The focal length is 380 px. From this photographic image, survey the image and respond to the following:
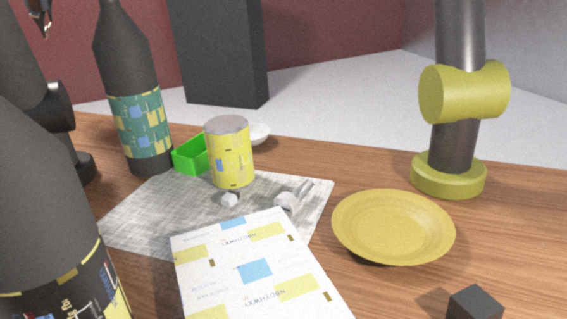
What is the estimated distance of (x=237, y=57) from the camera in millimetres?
2863

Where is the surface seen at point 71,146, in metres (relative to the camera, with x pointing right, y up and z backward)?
(-0.377, 0.023, -0.672)

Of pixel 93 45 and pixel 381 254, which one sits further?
pixel 93 45

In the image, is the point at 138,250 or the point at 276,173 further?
the point at 276,173

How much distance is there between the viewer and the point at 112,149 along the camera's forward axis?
805 millimetres

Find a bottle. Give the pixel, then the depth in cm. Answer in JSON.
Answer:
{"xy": [132, 90], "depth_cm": 61.6}

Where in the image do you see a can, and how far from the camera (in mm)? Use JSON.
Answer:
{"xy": [229, 151], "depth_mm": 598}

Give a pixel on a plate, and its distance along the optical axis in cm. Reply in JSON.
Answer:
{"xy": [393, 226], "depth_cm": 52.7}

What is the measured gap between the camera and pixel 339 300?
1.311 ft

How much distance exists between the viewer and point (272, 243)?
1.583ft

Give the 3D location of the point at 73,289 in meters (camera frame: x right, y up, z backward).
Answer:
(-0.159, -0.099, -0.287)

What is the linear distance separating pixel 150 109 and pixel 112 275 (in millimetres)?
374

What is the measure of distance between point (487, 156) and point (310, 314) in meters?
2.145

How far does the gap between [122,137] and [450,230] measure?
54.4 centimetres

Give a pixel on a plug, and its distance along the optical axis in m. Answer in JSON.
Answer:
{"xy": [230, 199], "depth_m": 0.587}

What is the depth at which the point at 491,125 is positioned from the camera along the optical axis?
2.523 m

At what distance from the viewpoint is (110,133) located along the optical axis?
88.1 centimetres

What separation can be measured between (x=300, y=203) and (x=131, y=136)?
0.315 meters

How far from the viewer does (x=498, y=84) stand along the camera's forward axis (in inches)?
19.83

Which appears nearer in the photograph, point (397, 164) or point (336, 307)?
point (336, 307)

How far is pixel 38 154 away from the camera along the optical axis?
0.828ft
